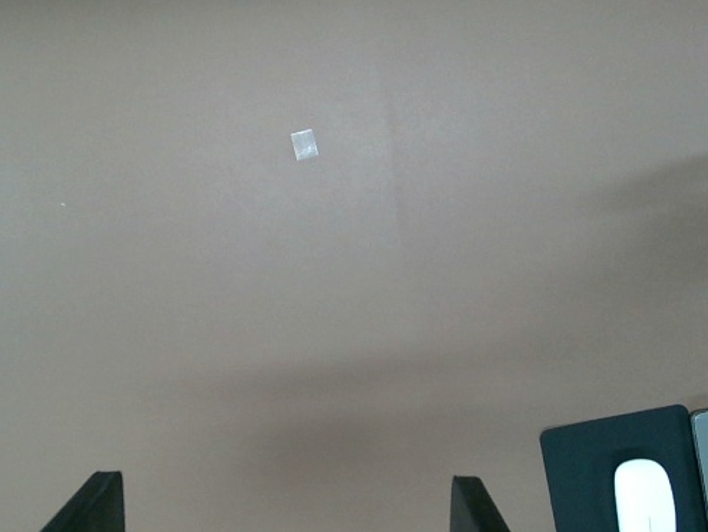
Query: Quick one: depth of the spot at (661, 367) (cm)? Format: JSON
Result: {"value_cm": 61.5}
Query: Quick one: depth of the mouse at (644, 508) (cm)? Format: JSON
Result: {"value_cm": 60.7}
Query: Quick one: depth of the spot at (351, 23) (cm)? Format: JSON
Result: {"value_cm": 59.4}
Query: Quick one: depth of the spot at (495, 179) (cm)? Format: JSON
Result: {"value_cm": 60.4}
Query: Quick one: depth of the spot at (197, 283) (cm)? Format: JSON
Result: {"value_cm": 61.1}
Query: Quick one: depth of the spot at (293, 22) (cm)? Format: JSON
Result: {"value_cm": 59.4}
